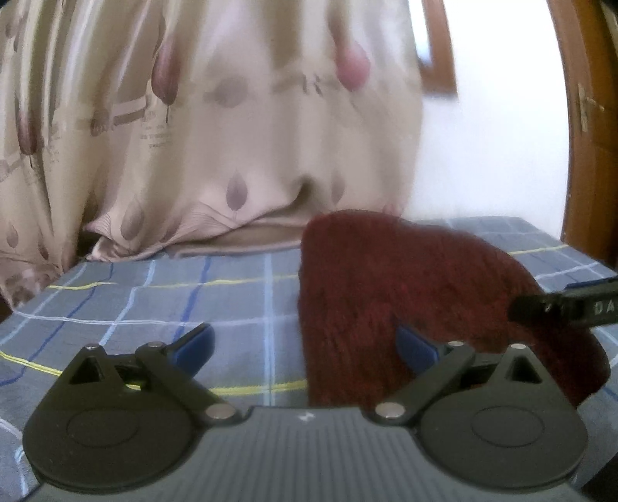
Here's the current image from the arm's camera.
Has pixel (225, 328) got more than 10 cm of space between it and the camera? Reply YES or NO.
YES

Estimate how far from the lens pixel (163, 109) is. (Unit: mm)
Roughly 414 mm

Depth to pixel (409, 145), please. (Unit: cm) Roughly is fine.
Roughly 57 cm

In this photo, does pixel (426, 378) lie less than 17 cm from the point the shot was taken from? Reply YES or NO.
YES

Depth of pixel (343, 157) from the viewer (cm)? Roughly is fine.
Roughly 59 cm

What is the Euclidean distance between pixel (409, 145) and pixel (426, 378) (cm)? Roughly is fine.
Roughly 60 cm

